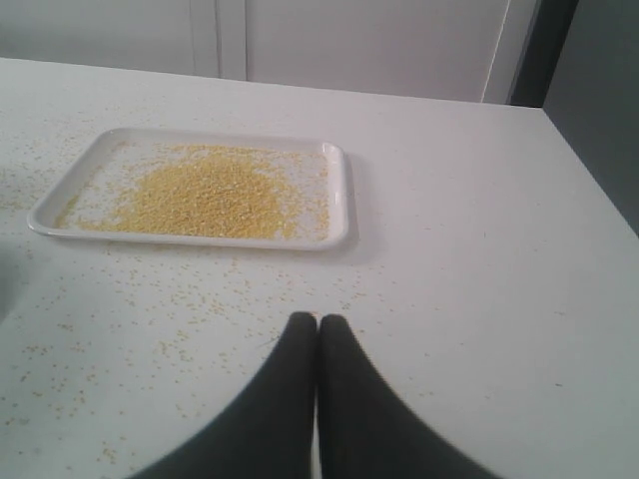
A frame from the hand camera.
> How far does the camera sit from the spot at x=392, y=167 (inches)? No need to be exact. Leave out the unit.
21
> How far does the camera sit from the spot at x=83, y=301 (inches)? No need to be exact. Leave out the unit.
13
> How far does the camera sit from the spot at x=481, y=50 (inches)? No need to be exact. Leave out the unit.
38
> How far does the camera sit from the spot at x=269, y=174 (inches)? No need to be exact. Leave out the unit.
19
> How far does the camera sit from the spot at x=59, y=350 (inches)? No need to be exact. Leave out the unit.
12
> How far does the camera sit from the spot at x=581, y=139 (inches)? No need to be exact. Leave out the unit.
24
